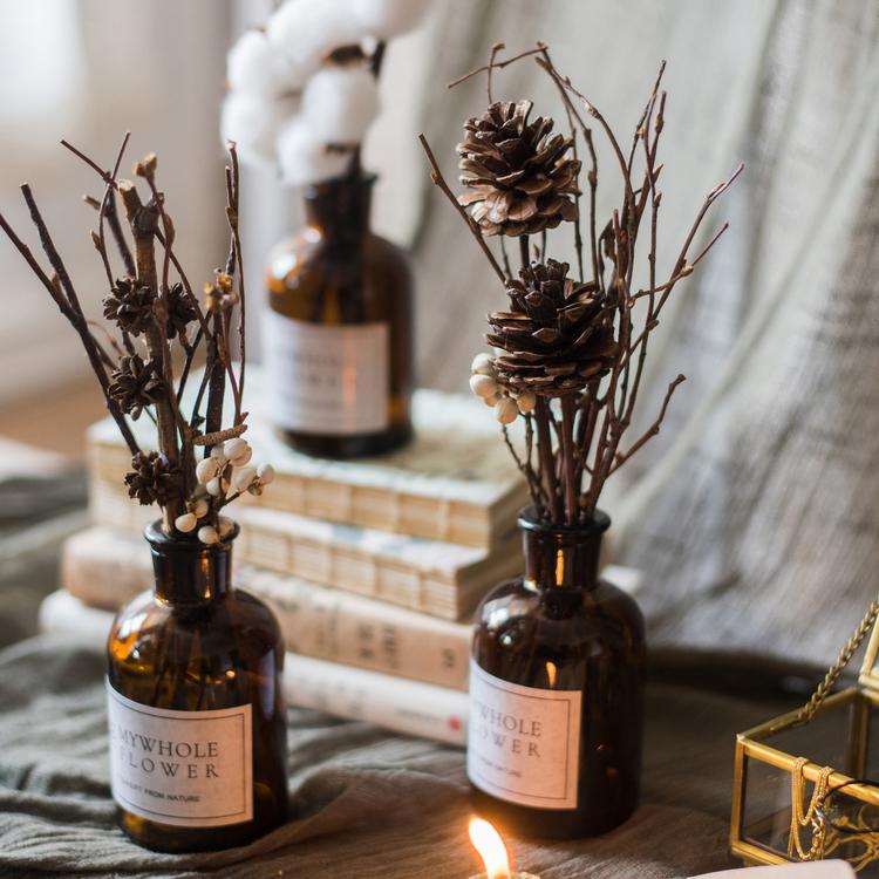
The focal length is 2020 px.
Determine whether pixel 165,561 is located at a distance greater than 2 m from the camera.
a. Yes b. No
b
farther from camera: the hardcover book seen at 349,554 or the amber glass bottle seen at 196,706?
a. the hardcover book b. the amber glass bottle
a
